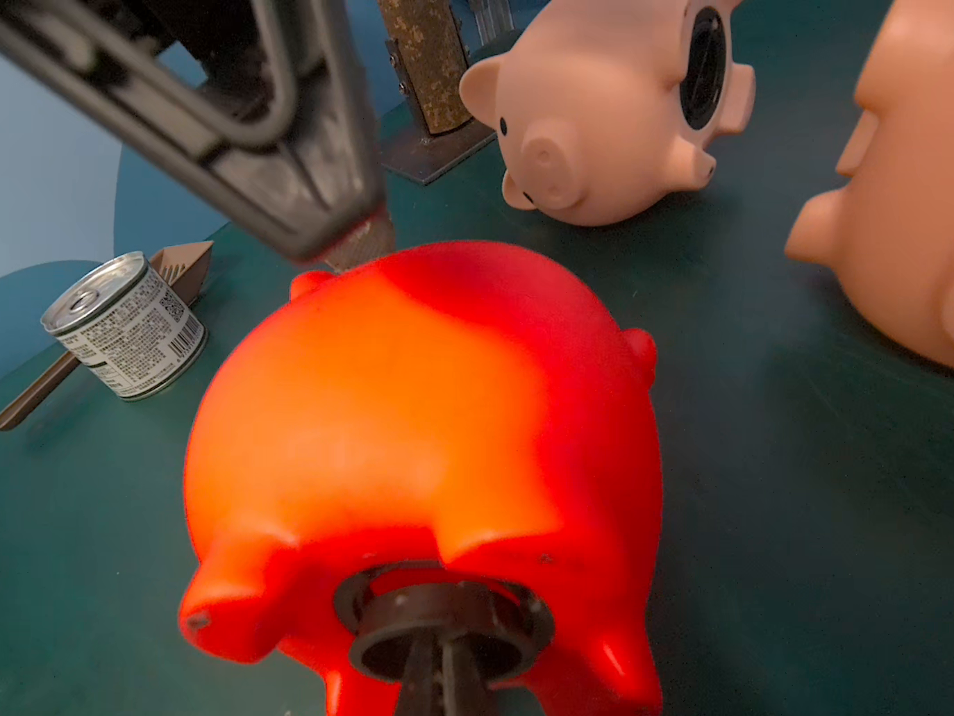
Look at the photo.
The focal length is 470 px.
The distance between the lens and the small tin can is 29.8 cm.
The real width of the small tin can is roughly 9.8 cm.
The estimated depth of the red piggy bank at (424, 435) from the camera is 7.8 cm.
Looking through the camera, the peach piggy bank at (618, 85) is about 20.2 cm away.
